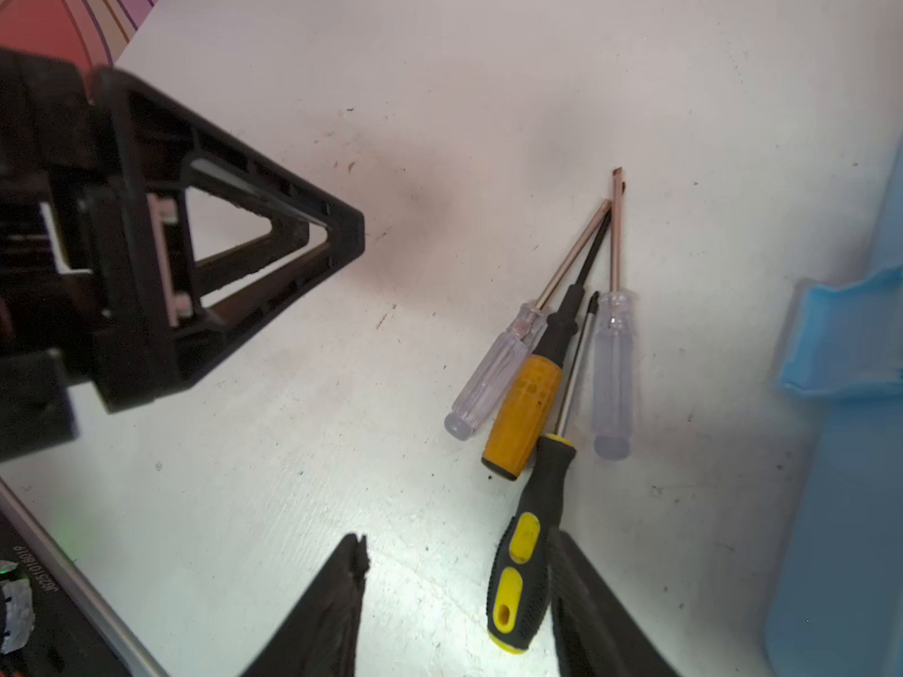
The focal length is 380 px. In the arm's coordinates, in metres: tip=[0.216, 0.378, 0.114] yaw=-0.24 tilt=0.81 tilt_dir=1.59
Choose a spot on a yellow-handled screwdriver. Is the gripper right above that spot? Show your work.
Yellow-handled screwdriver: pixel (516, 605)
Going straight down, the gripper lands at: (495, 508)
Gap right in the image: about 0.011 m
Gap up in the image: about -0.031 m
Image right, in the arm's axes = (cos(yaw), sin(yaw)) = (cos(-0.24), sin(-0.24)) = (0.971, -0.238)
Image up, in the arm's axes = (-sin(yaw), cos(yaw)) = (0.238, 0.971)
Move = gap right * image right + gap up * image up = 0.011 * (0.971, -0.238) + (-0.031) * (0.238, 0.971) = (0.003, -0.033) m
Target = tip + move = (0.216, 0.378) + (0.003, -0.033) = (0.219, 0.345) m
Length of the move = sqrt(0.003^2 + (-0.033)^2) = 0.033 m
Lined up (within 0.02 m)? 0.033 >= 0.02, so no
